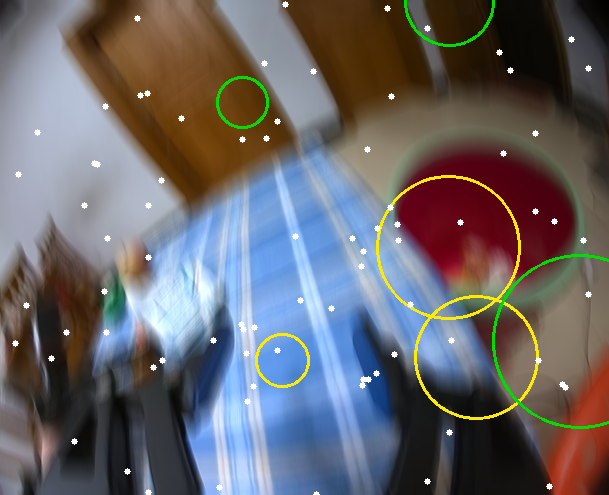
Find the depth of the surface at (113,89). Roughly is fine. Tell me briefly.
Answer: Around 4 ft.
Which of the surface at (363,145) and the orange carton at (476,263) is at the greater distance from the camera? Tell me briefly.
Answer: I think the surface at (363,145).
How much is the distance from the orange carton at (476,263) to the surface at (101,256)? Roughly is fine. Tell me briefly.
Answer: It's about 8 ft.
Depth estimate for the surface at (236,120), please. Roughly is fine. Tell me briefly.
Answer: The camera is 6 ft from the surface at (236,120).
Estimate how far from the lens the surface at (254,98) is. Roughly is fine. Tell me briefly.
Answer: It's 5 ft away.
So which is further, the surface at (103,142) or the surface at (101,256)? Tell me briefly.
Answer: The surface at (101,256) is further.
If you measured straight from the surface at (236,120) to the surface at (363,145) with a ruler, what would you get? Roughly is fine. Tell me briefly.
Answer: Roughly 3 ft in a straight line.
